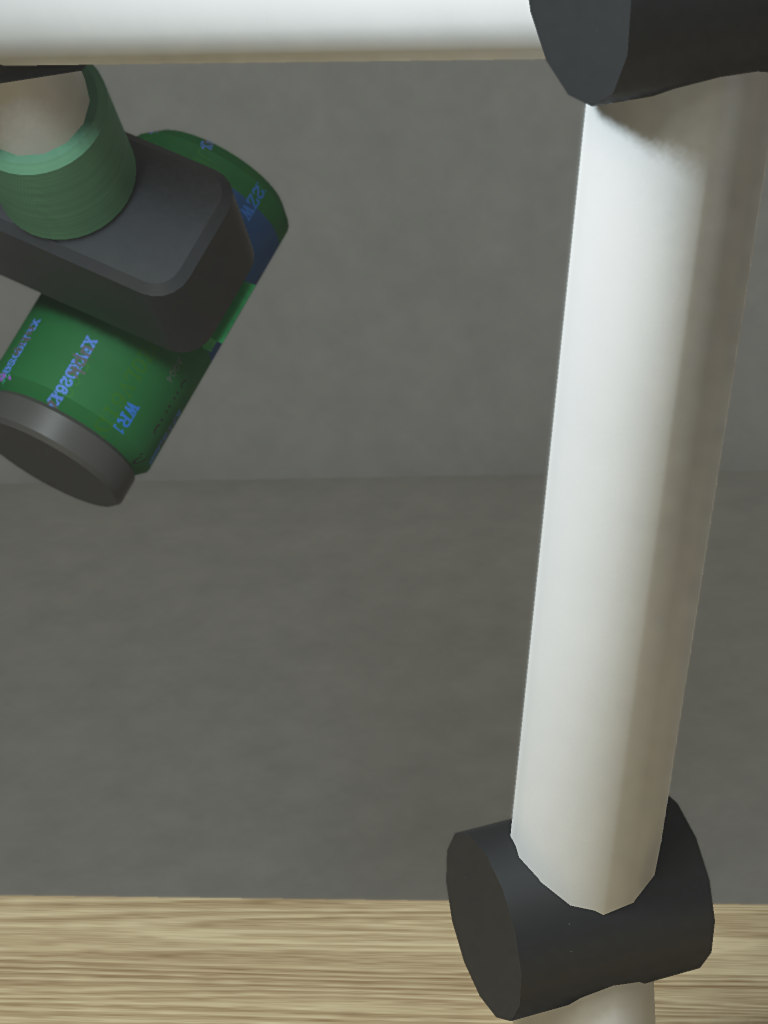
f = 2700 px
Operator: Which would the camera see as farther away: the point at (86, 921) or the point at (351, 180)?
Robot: The point at (351, 180)
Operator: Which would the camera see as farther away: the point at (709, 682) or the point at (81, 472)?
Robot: The point at (709, 682)
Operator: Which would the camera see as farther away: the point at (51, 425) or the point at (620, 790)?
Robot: The point at (51, 425)
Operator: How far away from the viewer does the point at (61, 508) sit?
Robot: About 3661 millimeters
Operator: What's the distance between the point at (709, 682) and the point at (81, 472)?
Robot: About 1986 millimeters
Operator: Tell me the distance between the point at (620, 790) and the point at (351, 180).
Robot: About 2855 millimeters
